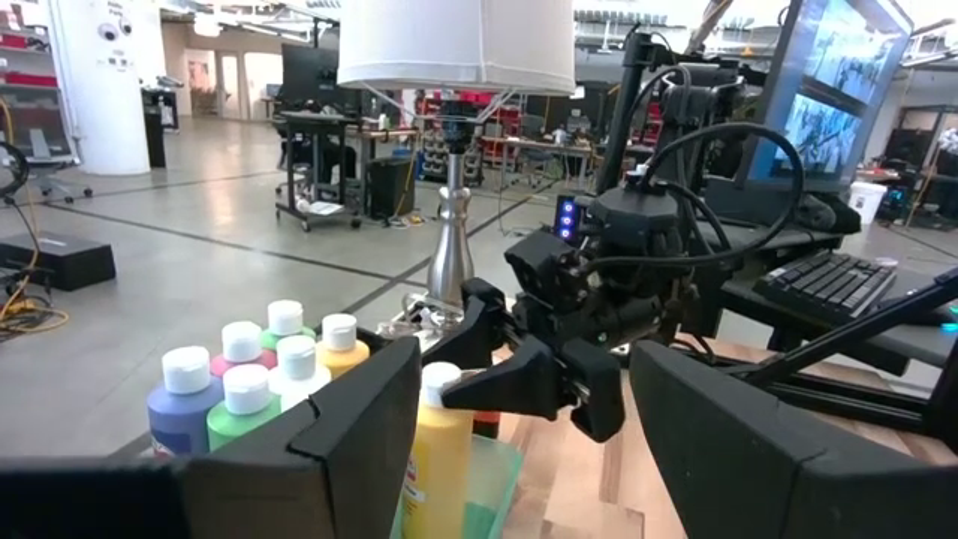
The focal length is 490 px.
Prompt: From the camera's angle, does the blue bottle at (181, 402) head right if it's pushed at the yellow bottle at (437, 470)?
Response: yes

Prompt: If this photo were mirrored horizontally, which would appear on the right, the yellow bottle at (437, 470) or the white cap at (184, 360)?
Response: the white cap

